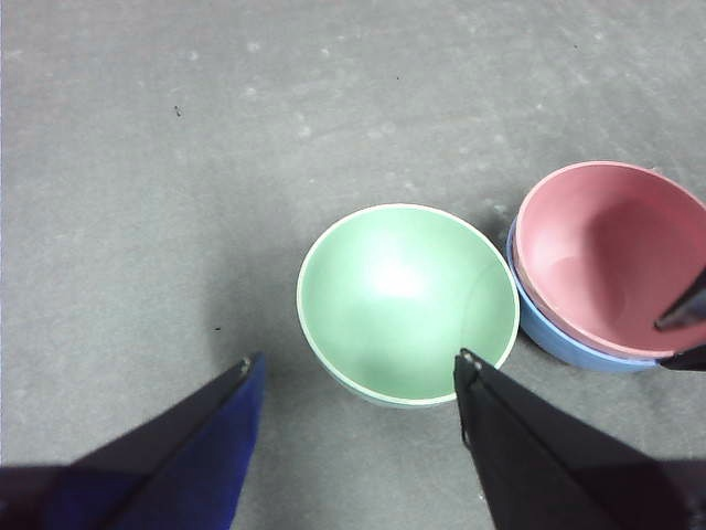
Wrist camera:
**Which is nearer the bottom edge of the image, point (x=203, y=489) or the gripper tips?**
point (x=203, y=489)

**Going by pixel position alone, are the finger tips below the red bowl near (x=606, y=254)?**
yep

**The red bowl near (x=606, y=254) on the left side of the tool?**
nope

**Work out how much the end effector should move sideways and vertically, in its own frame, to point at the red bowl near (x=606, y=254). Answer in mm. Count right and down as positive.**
(206, 68)

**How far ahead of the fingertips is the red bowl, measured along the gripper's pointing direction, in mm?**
286

